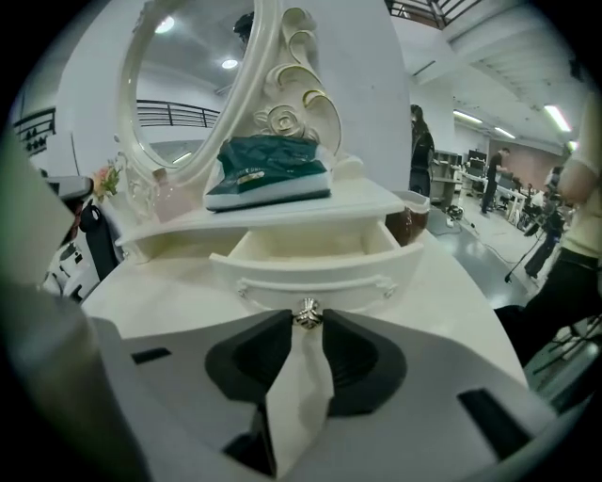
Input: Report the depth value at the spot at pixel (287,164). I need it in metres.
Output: 0.145
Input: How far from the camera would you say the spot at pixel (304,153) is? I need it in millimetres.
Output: 167
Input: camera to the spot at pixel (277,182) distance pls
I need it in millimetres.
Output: 136
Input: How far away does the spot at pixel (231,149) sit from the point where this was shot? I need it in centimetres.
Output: 14.6
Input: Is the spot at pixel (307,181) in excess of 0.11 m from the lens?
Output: yes
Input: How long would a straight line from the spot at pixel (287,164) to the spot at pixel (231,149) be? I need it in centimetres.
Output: 7.6
